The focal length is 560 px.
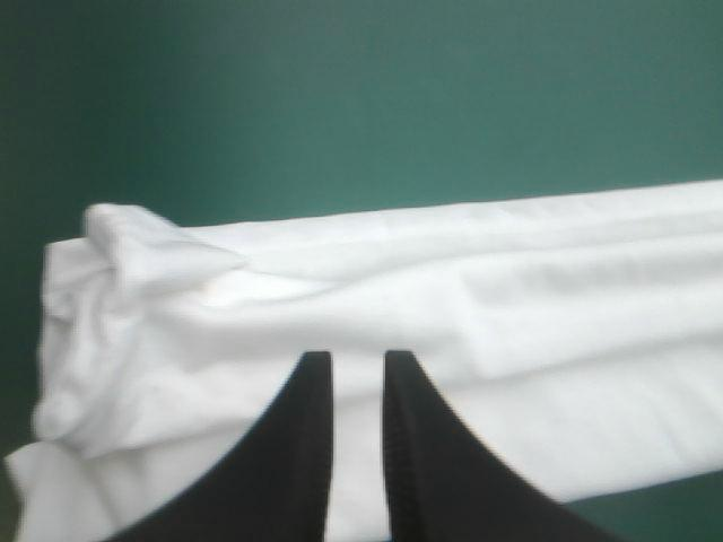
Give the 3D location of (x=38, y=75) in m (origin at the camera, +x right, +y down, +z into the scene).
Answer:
(-0.162, -0.086, 0.287)

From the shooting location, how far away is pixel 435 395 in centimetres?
9.6

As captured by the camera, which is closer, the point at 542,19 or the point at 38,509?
the point at 38,509

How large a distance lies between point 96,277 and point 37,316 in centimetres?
3.0

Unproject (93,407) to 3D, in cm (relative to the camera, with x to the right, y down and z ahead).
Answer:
(-11.8, 7.3, 25.2)

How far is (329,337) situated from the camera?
0.900ft

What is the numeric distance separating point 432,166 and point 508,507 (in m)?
0.256

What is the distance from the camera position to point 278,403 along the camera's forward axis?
0.093m

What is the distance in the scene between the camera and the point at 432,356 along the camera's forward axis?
0.280 m

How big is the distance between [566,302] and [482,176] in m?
0.081

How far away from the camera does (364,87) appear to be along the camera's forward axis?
31.5 cm

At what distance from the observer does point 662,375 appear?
11.71 inches

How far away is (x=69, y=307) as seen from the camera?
0.261m

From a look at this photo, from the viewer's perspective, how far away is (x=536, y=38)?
33.8cm

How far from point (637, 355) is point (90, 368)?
27.2 centimetres

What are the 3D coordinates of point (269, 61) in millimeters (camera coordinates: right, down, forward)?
(-49, -101, 312)

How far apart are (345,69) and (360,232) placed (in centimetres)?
9.7

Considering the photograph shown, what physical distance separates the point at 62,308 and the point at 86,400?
1.71 inches

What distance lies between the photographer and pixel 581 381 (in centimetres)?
29.0

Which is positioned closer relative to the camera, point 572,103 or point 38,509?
point 38,509
